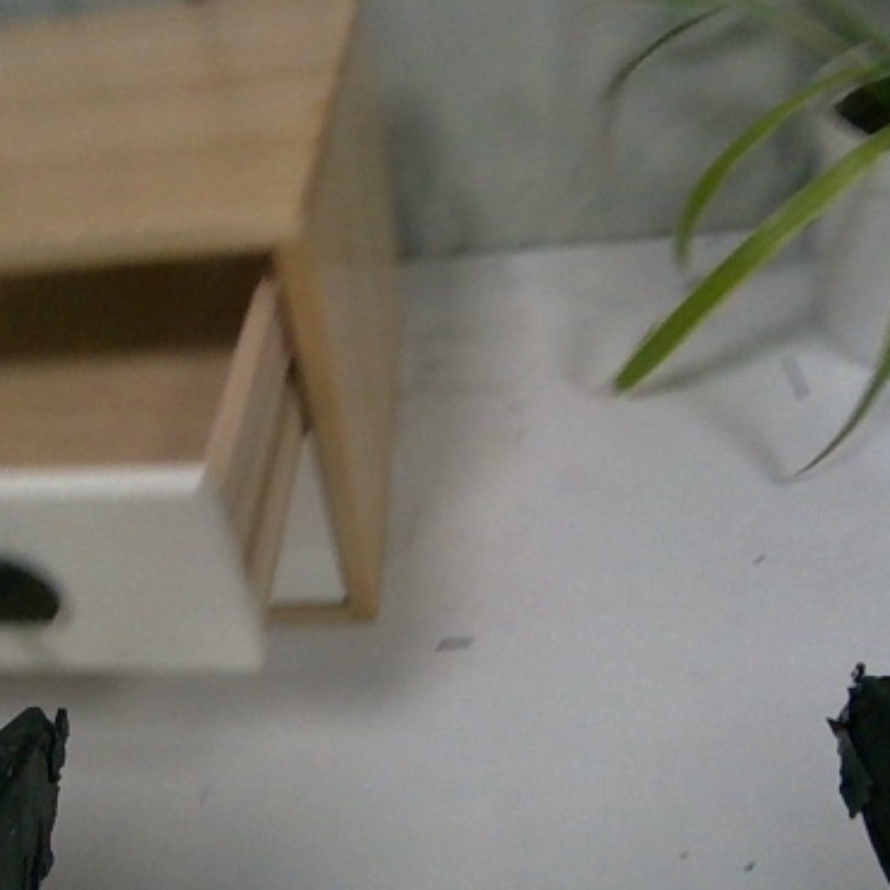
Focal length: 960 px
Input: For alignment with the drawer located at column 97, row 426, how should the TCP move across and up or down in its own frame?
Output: You'd move 10.1 centimeters to the left and 9.5 centimeters down.
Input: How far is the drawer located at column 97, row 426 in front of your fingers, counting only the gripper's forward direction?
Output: Roughly 26.4 centimeters ahead of the tips.
